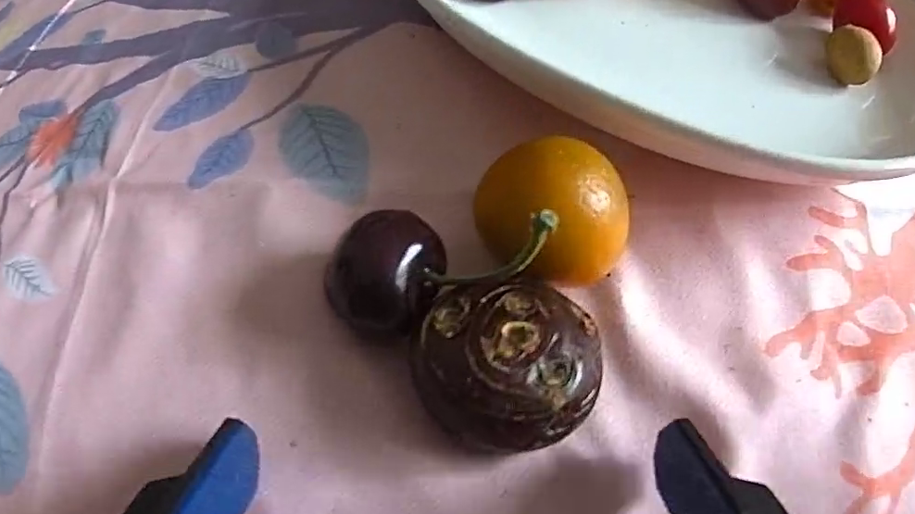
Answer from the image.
The white plate — depth? Answer in centimetres. Answer in JSON.
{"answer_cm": 18.3}
I'd like to know the width of the dark round fruit at [380, 289]. Answer in centimetres. Answer in JSON.
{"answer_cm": 2.5}
How wide is the dark wrinkled fruit at [508, 360], so I know how far to open the claw? Answer in centimetres. Answer in JSON.
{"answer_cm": 3.9}
